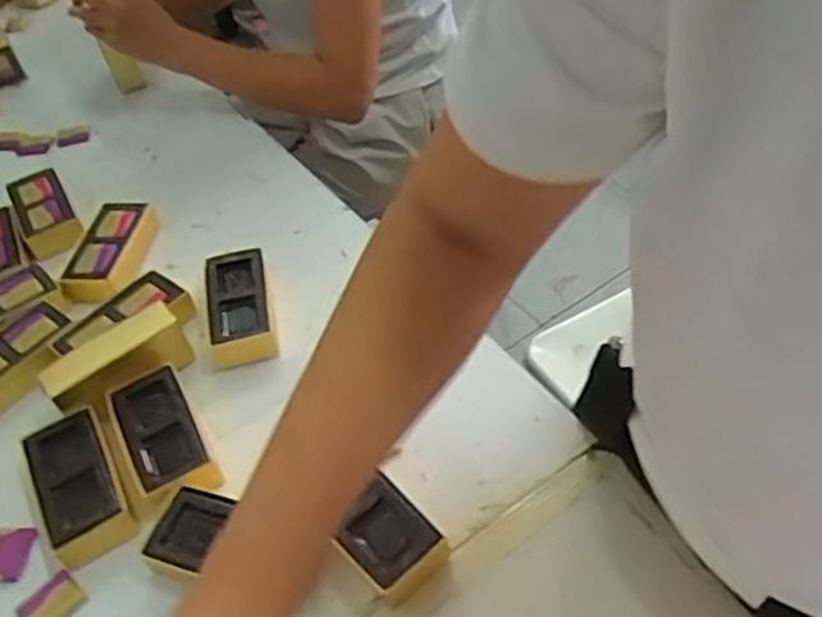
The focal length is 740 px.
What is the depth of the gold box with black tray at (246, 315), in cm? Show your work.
Endpoints: (227, 252), (246, 364)
Real size ≈ 10.3 cm
Size in the image = √((246 − 227)² + (364 − 252)²) = 114 px
Depth = focal length × real size ÷ size in the image = 740 × 10.3 ÷ 114 = 66.9 cm
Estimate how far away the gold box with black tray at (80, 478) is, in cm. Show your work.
Endpoints: (48, 424), (100, 556)
Real size ≈ 10.7 cm
Size in the image = √((100 − 48)² + (556 − 424)²) = 142 px
Depth = focal length × real size ÷ size in the image = 740 × 10.7 ÷ 142 = 55.8 cm
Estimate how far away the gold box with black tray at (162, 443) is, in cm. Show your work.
Endpoints: (154, 368), (210, 490)
Real size ≈ 10.5 cm
Size in the image = √((210 − 154)² + (490 − 368)²) = 134 px
Depth = focal length × real size ÷ size in the image = 740 × 10.5 ÷ 134 = 58.0 cm
